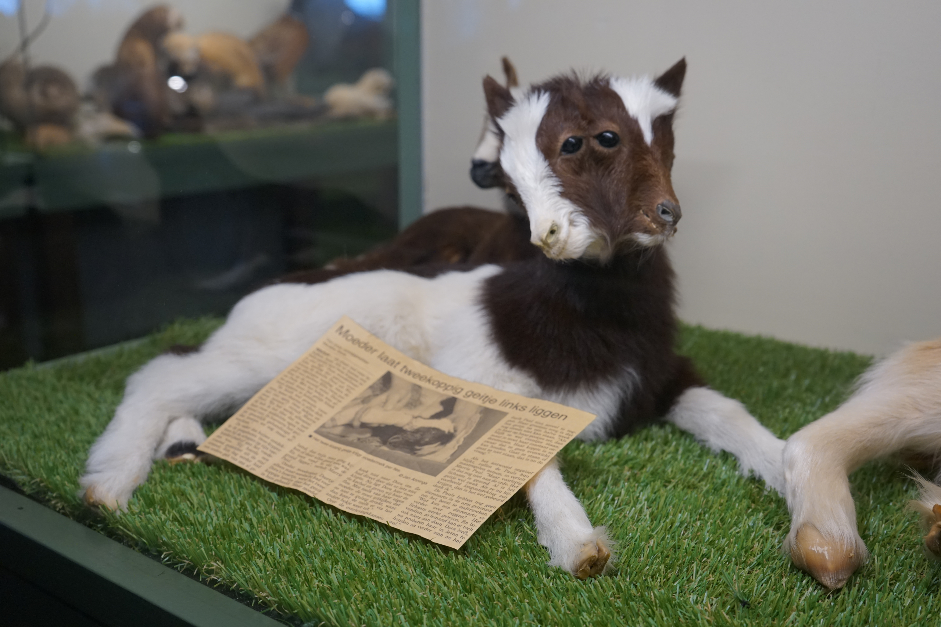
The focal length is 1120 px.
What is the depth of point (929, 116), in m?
0.682
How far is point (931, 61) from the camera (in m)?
0.668
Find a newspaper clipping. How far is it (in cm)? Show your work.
Position in the image: (394, 438)
Endpoints: (233, 415), (553, 455)
Span in the image = √((553 - 233)² + (455 - 415)²) = 322 px
Actual span ≈ 19.0 cm
Distance from the camera = focal length · actual span / span in the image = 1120 · 19.0 / 322 = 66.1 cm
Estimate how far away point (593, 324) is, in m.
0.687
